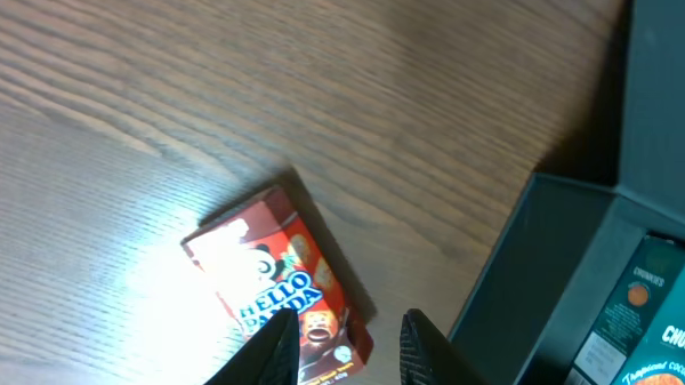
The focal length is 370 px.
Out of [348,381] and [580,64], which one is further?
[348,381]

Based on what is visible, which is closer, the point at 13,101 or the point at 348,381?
the point at 13,101

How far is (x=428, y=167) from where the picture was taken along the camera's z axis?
0.281 metres

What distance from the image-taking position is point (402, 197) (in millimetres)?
283

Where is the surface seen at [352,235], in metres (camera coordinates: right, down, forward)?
(0.007, 0.033, 0.285)

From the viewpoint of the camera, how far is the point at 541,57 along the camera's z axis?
0.894 feet

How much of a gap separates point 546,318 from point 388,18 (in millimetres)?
222

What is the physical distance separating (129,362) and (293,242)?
0.176m

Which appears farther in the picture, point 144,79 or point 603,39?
point 603,39

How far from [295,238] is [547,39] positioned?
233mm

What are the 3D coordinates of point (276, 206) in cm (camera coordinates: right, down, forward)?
(-4.3, 0.9, 24.2)

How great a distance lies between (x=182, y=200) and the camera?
0.269 m

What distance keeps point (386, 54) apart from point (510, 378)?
0.231m

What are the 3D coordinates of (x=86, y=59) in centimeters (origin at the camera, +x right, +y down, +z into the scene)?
(-17.0, -8.8, 24.7)

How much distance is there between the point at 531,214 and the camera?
0.902ft

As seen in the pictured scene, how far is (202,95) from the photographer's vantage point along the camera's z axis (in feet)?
0.844

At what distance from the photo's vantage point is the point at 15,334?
27.8cm

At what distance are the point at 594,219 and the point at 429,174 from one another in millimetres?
110

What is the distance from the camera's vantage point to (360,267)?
291 mm

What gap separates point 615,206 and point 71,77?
0.353 meters

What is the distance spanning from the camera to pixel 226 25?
0.822 ft
